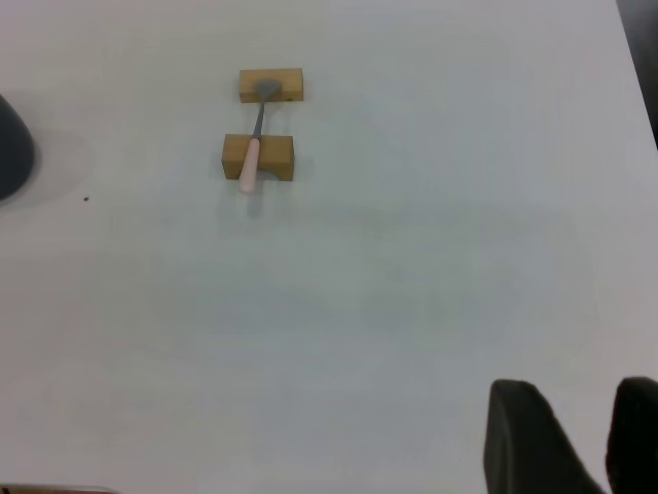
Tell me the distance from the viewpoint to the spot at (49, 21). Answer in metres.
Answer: 0.655m
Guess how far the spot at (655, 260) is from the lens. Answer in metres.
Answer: 0.532m
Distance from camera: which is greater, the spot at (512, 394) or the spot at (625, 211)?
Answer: the spot at (625, 211)
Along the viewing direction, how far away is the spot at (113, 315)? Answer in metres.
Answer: 0.499m
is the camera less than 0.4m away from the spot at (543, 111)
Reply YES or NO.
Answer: NO
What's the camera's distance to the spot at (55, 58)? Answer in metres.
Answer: 0.630m
